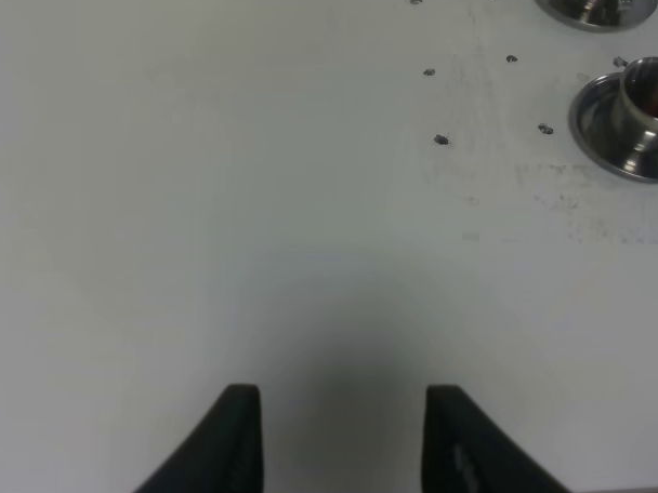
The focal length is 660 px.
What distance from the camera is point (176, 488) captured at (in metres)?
0.09

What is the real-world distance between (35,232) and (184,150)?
0.339 ft

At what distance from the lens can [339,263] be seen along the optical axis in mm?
384

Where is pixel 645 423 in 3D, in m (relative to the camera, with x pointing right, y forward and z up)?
(0.159, 0.336, -0.089)

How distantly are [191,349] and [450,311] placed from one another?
0.473ft

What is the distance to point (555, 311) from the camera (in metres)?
0.37

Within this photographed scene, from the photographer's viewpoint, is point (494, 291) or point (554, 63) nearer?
point (494, 291)

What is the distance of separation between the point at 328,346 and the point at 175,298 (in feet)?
0.30

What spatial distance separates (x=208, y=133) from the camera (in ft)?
1.43

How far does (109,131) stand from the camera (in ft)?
1.43

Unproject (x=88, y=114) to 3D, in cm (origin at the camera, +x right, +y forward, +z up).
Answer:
(-16.2, 44.4, 8.9)

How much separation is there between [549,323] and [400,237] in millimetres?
95

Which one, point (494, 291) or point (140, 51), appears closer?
point (494, 291)

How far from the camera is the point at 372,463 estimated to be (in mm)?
330

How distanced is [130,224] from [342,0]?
9.35 inches

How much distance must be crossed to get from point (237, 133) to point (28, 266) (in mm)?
152

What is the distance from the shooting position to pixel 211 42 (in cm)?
47.6

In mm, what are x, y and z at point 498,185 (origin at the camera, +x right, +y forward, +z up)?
(105, 410, 38)

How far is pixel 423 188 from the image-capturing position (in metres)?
0.41

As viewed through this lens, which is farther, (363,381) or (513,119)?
(513,119)

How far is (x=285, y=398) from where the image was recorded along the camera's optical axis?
34.5cm
